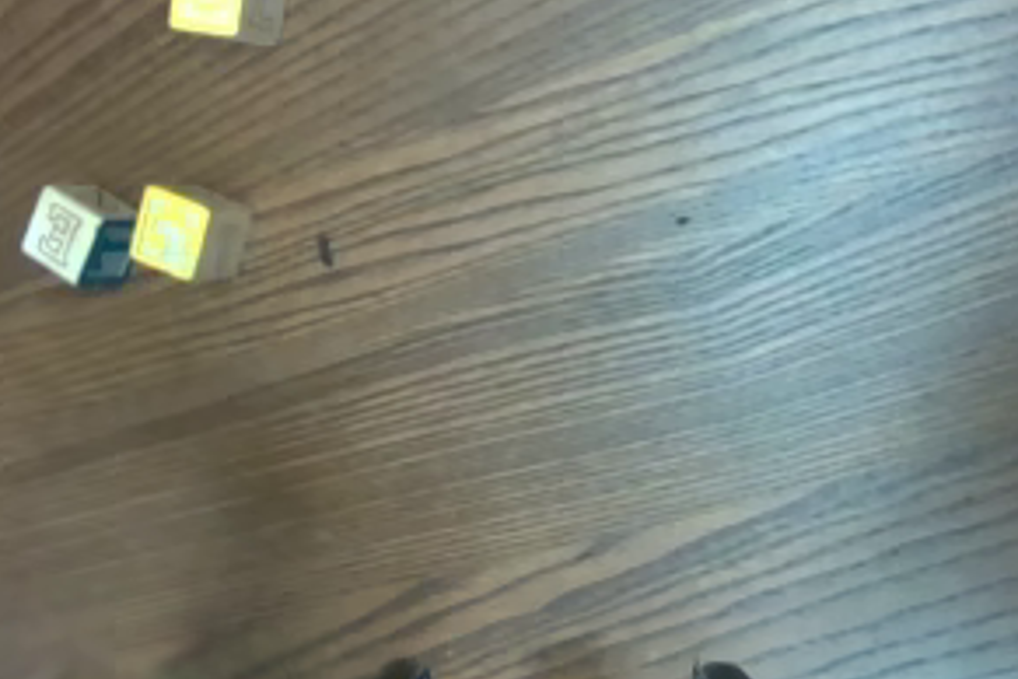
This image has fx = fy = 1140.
Any idea how wide the small wooden block at 194,225 is?
=> 4.0 cm wide.
